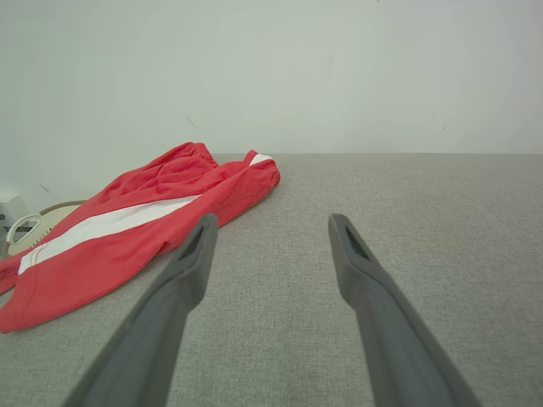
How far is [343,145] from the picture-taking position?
632 mm

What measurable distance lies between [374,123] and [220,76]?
1.126ft

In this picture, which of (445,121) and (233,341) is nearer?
(233,341)

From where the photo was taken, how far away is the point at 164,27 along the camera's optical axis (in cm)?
53.7

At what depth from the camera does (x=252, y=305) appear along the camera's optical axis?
0.212 m

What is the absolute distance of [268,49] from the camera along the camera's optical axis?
0.545 m

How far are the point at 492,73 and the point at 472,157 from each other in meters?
0.247

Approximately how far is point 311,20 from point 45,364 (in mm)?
611

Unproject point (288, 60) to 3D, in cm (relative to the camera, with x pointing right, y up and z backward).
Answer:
(3.4, 28.8, -55.3)

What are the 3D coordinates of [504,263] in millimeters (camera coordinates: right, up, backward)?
(192, -49, -229)

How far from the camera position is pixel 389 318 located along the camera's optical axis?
6.6cm

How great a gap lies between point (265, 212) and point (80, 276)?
0.586 feet

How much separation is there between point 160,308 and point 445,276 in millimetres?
225

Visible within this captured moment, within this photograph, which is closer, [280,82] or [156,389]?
[156,389]

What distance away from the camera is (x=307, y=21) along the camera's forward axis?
0.517 meters

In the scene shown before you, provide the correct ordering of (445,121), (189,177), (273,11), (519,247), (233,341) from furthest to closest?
(445,121) > (273,11) > (189,177) > (519,247) > (233,341)

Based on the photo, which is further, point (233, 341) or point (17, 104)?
point (17, 104)

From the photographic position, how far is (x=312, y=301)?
21.2 cm

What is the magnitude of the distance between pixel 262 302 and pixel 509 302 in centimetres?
18.0

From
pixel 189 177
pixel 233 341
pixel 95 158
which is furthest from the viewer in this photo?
pixel 95 158

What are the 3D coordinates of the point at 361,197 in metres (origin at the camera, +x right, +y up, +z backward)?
(0.100, 0.007, -0.317)

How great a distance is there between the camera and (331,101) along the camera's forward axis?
0.586m

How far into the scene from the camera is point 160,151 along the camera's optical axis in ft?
2.191
